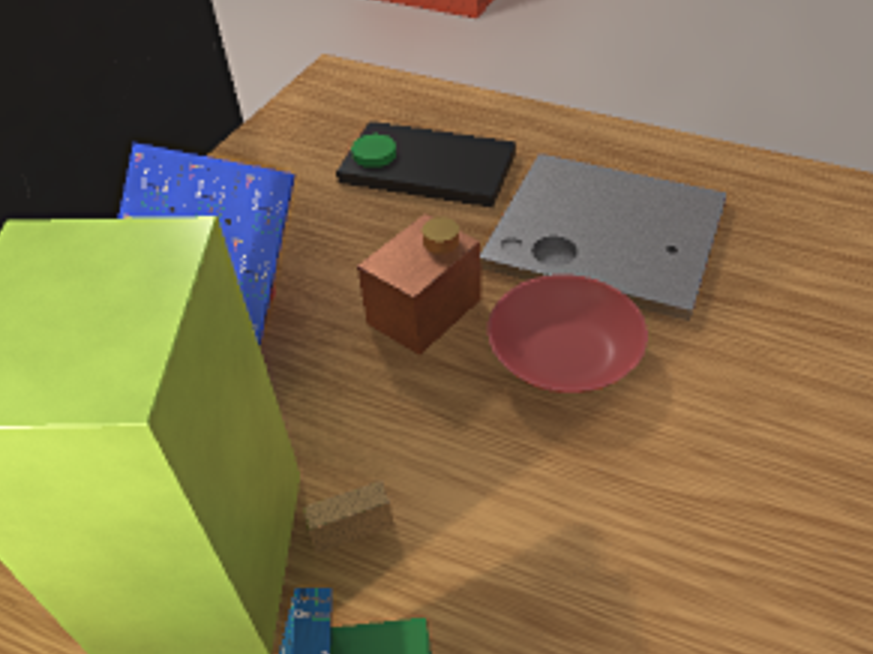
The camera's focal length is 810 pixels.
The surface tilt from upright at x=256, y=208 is 46°.
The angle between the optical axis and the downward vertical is 44°.
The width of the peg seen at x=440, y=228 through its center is 3.1cm.
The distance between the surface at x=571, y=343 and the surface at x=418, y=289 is 14.4cm.
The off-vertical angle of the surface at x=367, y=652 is 90°.
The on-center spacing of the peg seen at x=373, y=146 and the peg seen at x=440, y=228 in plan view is 22.7cm.
